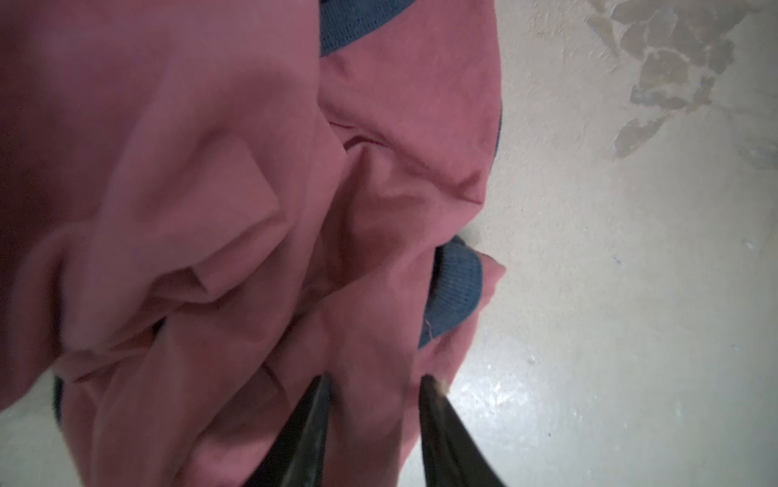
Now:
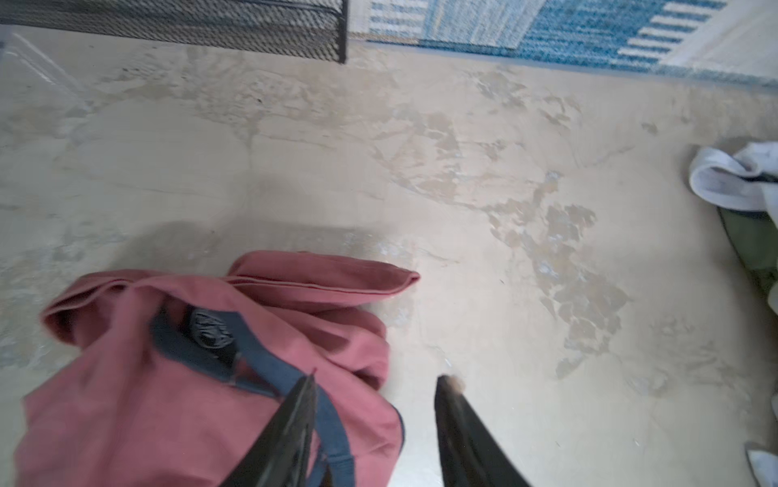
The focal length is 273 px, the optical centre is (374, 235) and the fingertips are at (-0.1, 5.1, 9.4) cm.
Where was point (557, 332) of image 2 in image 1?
[619, 77]
